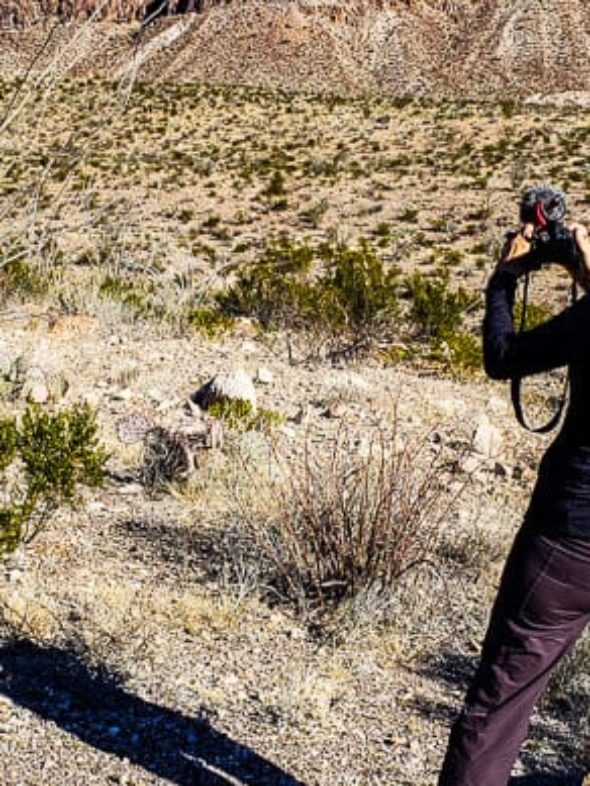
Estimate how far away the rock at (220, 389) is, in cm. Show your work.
Opposite edges: (190, 396), (255, 392)
Actual size ≈ 36.8 cm
Size in pixels = √((255 - 190)² + (396 - 392)²) = 65 px
Focal length ≈ 1220 px
Depth = focal length · actual size / size in pixels = 1220 · 36.8 / 65 = 690.7 cm
